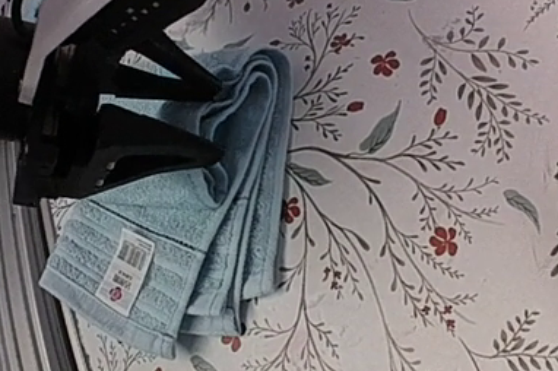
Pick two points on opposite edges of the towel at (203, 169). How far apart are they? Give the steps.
True size ≈ 19.5 cm
Endpoints: (133, 344), (252, 49)
Apparent size = √((252 - 133)² + (344 - 49)²) = 318 px
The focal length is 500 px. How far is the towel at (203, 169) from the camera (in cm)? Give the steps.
Distance = focal length × true size / apparent size = 500 × 19.5 / 318 = 30.7 cm
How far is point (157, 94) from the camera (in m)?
0.27
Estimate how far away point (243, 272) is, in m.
0.26
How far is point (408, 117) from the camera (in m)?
0.25
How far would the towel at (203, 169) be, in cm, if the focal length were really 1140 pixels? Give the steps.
Distance = focal length × true size / apparent size = 1140 × 19.5 / 318 = 69.9 cm
